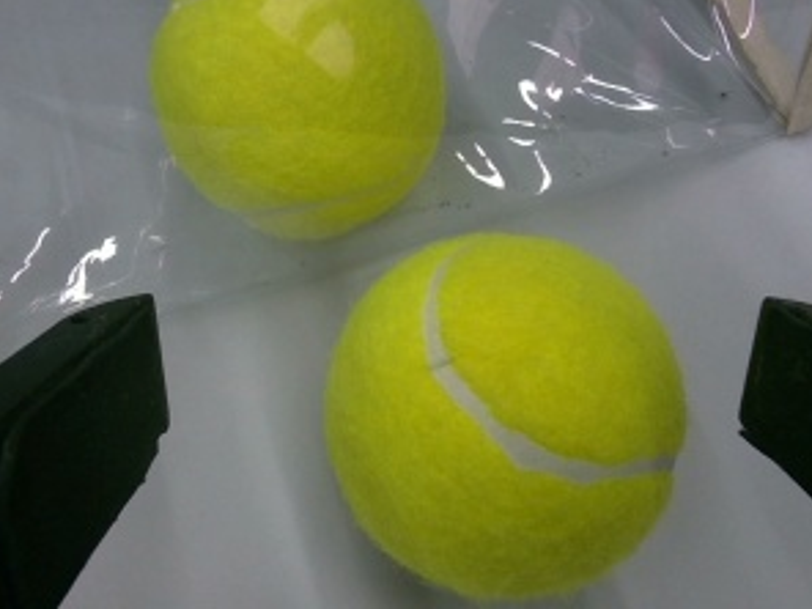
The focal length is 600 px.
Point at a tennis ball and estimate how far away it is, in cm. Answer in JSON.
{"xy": [506, 404], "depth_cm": 8.4}
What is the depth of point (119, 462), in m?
0.075
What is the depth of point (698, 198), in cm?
16.5
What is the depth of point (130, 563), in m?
0.139
